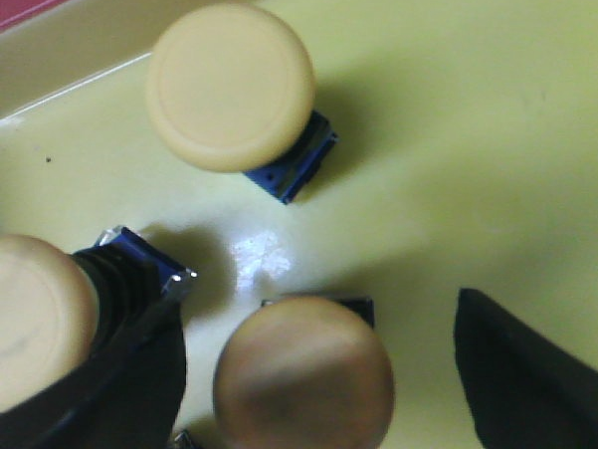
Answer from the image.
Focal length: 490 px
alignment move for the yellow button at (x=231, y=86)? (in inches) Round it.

Left 1in, then up 2in.

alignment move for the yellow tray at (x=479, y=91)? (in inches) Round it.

Right 2in, then up 2in.

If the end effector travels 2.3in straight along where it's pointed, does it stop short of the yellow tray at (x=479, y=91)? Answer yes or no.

Yes.

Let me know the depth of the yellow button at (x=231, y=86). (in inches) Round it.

Approximately 4in.

